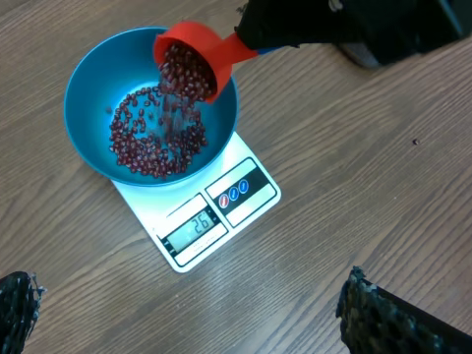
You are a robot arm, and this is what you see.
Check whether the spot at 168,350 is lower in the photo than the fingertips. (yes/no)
Yes.

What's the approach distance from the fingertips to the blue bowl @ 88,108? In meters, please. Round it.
0.26 m more.

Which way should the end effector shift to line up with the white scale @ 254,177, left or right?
The answer is right.

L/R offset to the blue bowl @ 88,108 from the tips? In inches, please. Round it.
Should be 4 in left.

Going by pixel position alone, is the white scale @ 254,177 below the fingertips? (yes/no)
No.

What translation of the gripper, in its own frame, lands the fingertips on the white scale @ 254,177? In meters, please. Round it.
The gripper should go 0.07 m right, 0.09 m down and 0.26 m forward.

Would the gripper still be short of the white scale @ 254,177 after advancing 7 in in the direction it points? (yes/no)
yes

